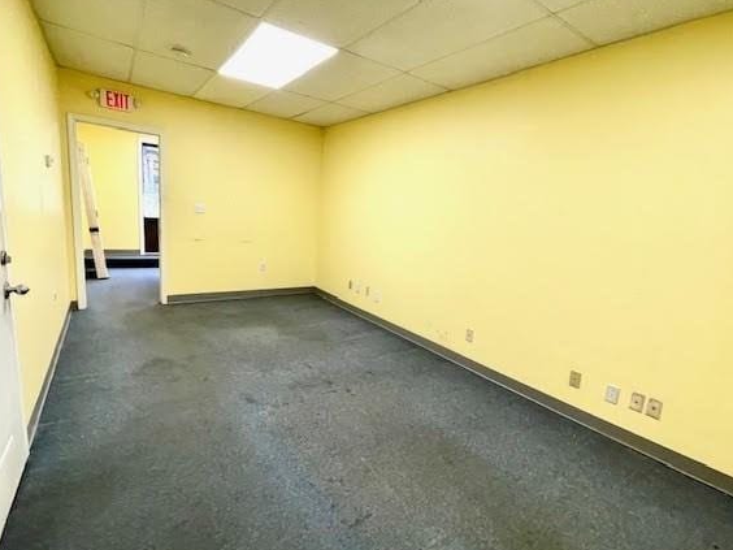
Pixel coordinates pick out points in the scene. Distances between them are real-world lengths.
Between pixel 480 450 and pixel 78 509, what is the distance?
6.36ft

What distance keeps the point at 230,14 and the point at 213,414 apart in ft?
8.02

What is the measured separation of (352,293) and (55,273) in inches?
117

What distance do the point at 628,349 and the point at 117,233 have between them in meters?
7.77

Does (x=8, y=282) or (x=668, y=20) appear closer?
(x=8, y=282)

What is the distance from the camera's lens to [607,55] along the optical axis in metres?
2.40

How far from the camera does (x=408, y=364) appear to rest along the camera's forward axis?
11.1 ft

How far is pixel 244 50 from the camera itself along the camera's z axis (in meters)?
2.92

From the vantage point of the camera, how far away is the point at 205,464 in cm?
194

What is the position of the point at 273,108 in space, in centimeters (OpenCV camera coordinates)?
(-110, -196, 460)

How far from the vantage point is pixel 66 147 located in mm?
3936

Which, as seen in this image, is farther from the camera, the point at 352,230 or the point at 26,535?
the point at 352,230

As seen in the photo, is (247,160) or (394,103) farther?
(247,160)

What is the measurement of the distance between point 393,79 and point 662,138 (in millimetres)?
1994

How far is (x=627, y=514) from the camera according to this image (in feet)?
5.89

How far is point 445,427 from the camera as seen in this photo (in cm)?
243

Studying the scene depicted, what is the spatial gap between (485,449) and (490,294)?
130 centimetres

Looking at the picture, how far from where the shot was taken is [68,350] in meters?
3.19

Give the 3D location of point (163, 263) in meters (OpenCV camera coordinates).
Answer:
(-2.43, -0.14, 4.63)

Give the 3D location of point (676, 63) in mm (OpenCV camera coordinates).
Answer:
(1659, -1133, 2123)

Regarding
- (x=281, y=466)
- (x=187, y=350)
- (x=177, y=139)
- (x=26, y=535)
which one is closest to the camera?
(x=26, y=535)

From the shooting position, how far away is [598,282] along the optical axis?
248 cm

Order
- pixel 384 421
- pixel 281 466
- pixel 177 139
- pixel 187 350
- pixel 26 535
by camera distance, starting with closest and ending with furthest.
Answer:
pixel 26 535 → pixel 281 466 → pixel 384 421 → pixel 187 350 → pixel 177 139
